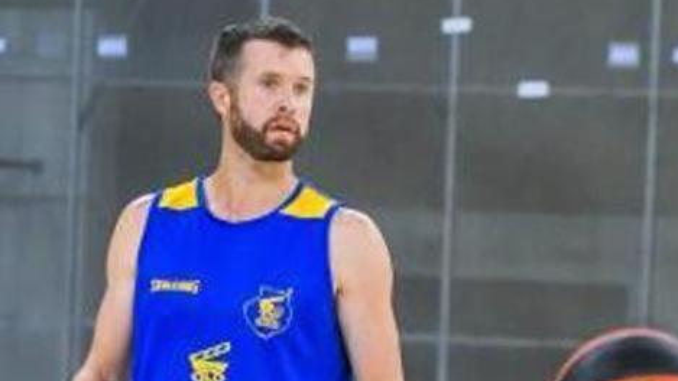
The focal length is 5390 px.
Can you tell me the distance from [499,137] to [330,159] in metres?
0.99

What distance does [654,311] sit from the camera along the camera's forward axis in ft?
102

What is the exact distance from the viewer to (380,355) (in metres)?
11.8

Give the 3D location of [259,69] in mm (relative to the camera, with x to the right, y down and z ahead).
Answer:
(-178, -271, 12089)

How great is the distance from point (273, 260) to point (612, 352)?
234cm

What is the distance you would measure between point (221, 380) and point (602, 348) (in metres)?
2.49

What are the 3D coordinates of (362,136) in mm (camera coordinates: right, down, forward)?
(134, -314, 31248)

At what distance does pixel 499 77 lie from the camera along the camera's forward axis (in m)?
31.3

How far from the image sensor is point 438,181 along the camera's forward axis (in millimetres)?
31253

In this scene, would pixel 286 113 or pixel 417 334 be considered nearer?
pixel 286 113

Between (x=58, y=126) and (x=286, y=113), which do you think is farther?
(x=58, y=126)

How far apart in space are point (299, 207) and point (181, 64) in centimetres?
1952

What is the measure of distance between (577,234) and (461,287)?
0.73 meters

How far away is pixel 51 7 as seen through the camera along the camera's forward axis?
1255 inches

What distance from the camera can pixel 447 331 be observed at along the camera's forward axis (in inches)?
1224

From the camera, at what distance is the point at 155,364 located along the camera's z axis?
39.2 ft

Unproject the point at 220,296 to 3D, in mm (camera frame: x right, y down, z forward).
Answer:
(-262, 234, 11894)

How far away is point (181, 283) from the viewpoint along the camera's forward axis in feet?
39.4

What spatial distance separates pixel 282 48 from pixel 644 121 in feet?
62.4

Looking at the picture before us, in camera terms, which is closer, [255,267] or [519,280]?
[255,267]

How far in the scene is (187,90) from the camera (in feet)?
103
